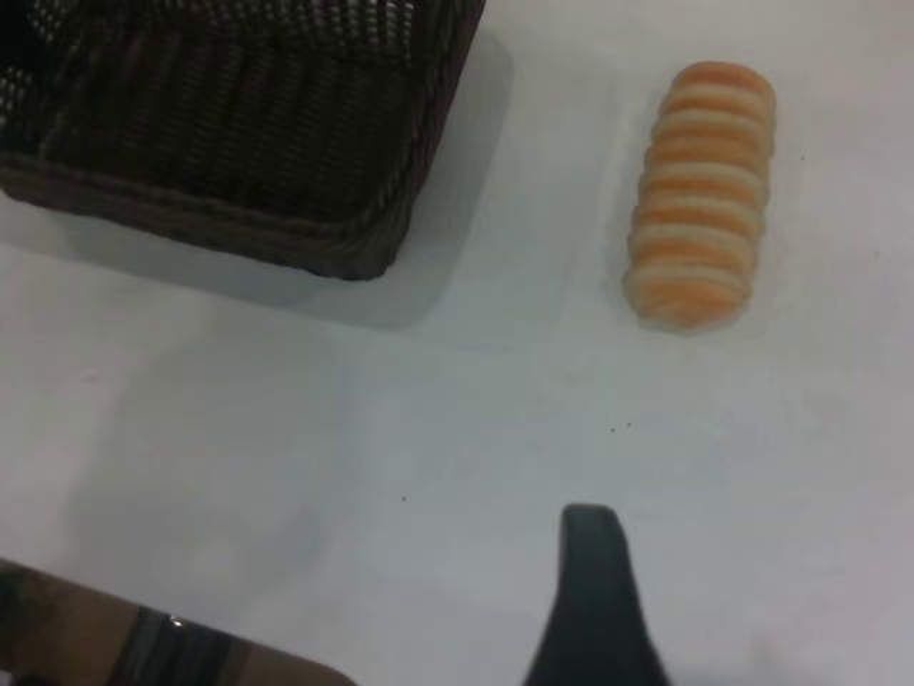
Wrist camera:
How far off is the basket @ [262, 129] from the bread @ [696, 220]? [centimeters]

25.1 cm

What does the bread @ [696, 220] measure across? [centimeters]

6.2 cm

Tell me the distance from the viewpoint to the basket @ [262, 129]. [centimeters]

50.5 cm

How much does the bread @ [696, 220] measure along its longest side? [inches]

5.5 in

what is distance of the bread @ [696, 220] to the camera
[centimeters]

42.4 cm

